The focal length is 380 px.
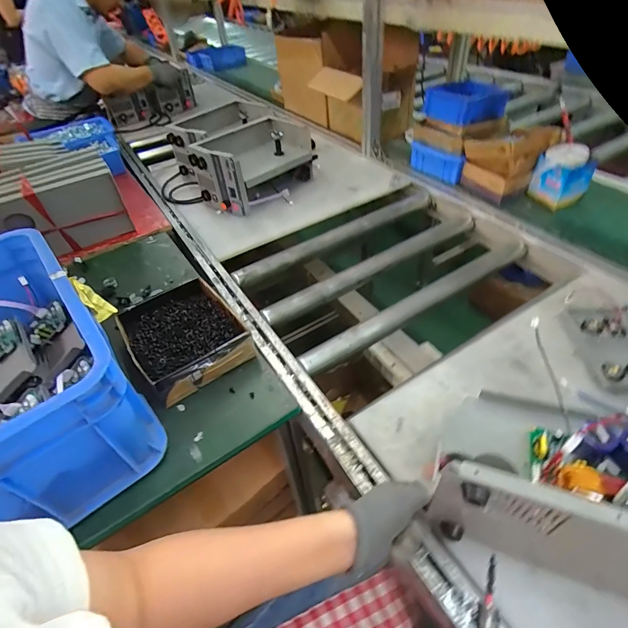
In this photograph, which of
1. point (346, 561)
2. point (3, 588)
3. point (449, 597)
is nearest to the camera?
point (3, 588)

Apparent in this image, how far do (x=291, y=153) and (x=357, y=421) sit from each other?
0.787 m

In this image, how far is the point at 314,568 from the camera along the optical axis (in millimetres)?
351

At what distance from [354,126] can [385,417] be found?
103.7cm

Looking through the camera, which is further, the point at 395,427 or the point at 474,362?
the point at 474,362

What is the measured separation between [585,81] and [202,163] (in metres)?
1.517

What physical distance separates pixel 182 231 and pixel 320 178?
0.438 metres

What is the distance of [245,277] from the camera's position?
0.857m

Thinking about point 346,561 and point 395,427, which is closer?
point 346,561

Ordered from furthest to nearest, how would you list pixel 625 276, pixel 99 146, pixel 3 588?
pixel 99 146, pixel 625 276, pixel 3 588

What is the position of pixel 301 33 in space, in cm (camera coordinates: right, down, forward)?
(-4.1, -90.4, 121.0)

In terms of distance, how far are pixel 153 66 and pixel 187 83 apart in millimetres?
236

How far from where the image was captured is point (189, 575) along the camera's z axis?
0.322 meters

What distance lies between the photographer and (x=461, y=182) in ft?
3.292

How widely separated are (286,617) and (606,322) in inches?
25.83

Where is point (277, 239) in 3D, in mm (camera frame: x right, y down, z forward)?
(-92, -186, 940)

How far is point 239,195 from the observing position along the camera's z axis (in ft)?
3.182

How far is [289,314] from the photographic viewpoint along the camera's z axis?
0.766 m

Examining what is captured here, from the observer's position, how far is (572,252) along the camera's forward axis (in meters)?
0.797

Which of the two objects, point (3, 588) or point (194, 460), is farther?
point (194, 460)

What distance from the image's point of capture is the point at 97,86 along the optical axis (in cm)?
133.7

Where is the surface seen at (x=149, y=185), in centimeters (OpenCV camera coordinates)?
(-52.6, -41.0, 120.1)

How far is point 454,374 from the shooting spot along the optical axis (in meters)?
0.601
